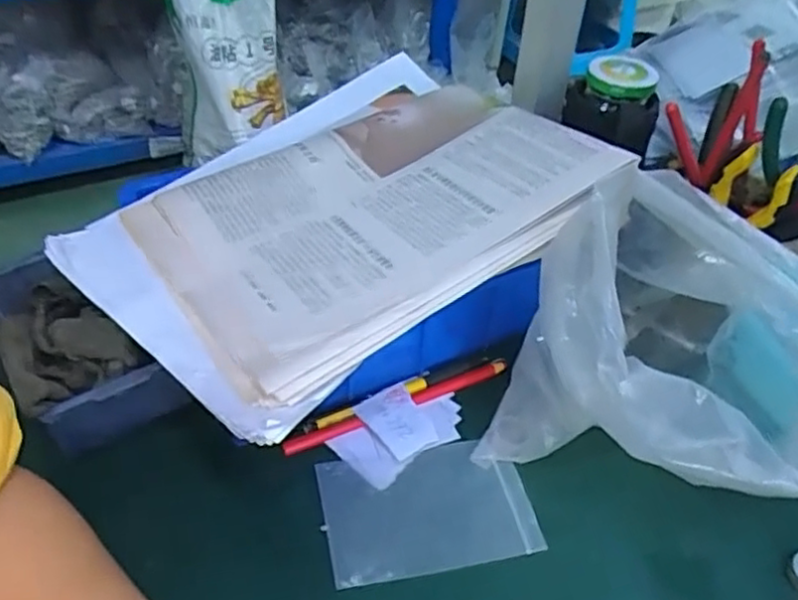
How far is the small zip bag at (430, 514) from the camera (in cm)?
41.0
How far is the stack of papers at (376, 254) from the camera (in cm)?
44.5
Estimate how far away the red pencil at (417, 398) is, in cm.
46.0
